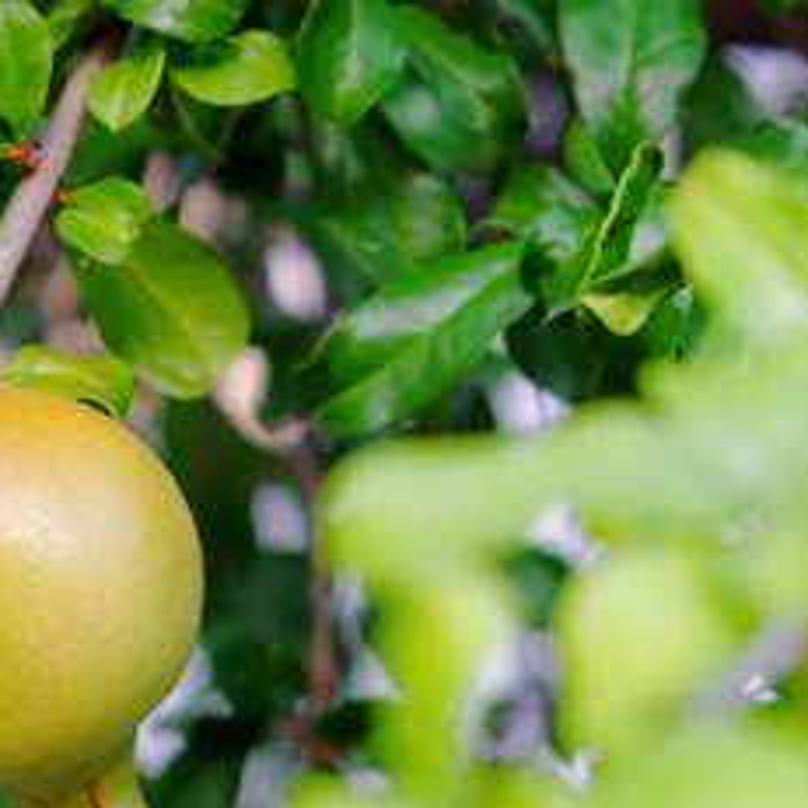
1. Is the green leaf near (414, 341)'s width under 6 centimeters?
yes
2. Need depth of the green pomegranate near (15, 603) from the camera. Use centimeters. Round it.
42 centimeters
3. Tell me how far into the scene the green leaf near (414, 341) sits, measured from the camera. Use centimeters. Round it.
48 centimeters
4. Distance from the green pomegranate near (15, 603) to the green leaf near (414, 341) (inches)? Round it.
5 inches
